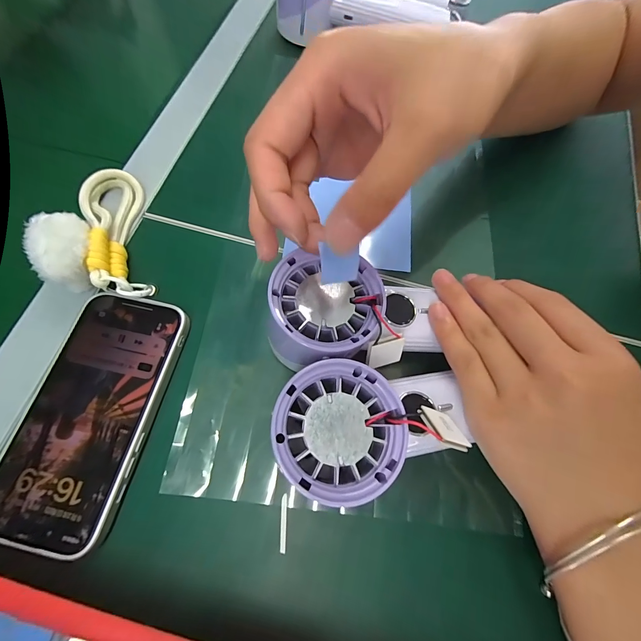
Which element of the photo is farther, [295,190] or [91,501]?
[91,501]

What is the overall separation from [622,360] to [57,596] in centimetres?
28.7

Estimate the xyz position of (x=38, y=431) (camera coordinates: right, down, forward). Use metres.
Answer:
(-0.171, 0.067, 0.190)

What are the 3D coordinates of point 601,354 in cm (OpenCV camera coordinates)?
(12.8, 1.6, 14.3)

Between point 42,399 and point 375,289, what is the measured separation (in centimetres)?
21.7

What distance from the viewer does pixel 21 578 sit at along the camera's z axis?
0.513 feet

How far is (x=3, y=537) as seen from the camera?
0.170 metres

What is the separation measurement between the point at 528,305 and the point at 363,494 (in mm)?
128

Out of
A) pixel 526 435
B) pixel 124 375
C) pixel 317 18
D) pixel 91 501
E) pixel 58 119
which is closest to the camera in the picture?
pixel 526 435

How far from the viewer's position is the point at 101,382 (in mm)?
200

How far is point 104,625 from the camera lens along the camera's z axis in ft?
0.483

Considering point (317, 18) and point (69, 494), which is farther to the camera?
point (317, 18)

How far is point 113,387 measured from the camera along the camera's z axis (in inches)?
7.87

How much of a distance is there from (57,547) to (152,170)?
27.0 centimetres

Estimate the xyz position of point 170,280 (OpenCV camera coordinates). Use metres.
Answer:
(-0.118, -0.031, 0.246)

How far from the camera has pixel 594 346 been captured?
0.146m

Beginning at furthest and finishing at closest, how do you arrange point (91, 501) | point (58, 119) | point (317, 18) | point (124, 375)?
1. point (58, 119)
2. point (317, 18)
3. point (124, 375)
4. point (91, 501)

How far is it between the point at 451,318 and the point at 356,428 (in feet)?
0.275

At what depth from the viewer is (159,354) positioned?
0.685 ft

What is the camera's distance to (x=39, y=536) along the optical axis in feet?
0.558

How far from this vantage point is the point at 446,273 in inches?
7.66

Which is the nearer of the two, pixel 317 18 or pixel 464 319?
pixel 464 319

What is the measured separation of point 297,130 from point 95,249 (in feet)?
0.582
